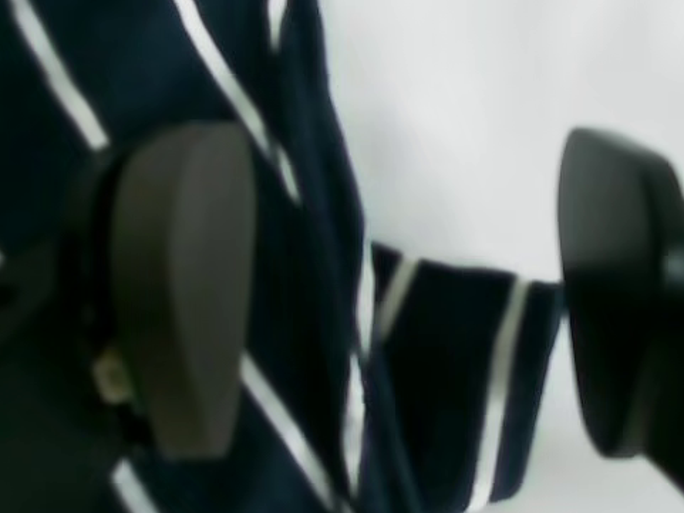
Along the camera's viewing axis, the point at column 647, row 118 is 144 mm out.
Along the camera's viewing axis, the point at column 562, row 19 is 146 mm out.
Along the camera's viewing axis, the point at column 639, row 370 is 83 mm out.
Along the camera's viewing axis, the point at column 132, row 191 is 84 mm out.
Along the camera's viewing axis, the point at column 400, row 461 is 143 mm out.
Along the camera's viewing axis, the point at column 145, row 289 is 82 mm out.
